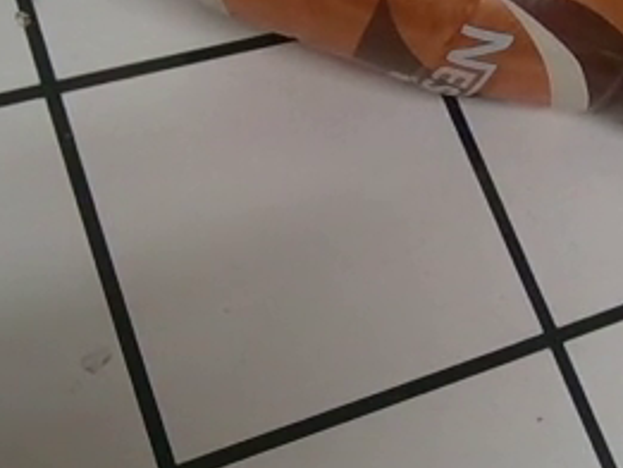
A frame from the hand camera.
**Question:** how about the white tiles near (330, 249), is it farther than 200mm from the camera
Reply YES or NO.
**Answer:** YES

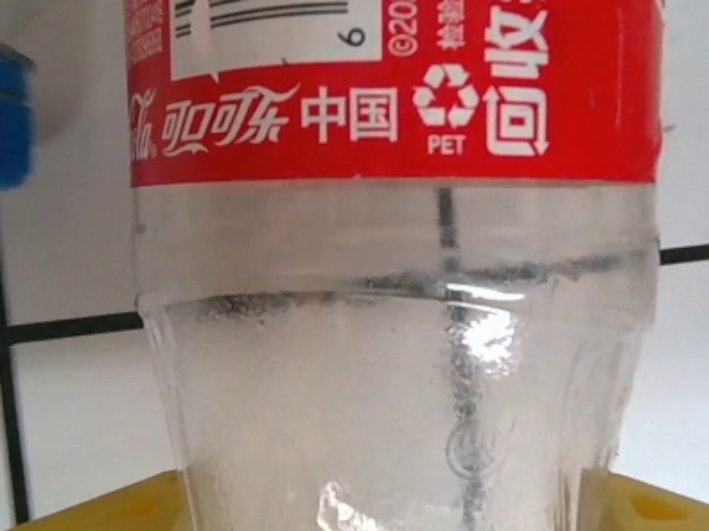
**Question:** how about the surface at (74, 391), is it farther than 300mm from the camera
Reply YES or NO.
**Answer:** NO

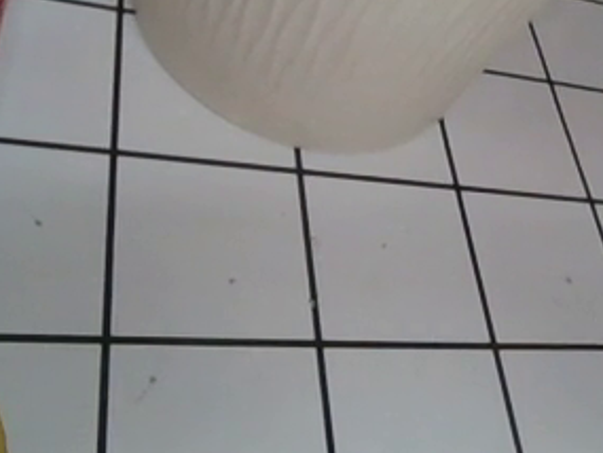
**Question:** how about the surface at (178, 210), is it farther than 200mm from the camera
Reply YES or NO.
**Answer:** YES

